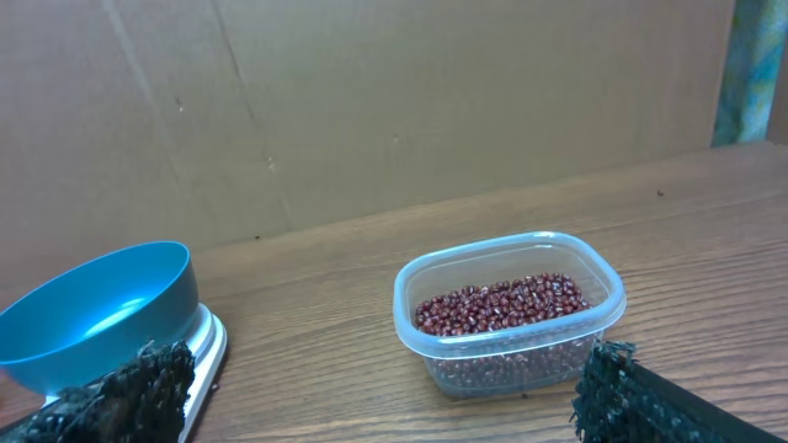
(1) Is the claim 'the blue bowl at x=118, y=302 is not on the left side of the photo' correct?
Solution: No
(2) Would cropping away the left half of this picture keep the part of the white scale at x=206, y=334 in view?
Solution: No
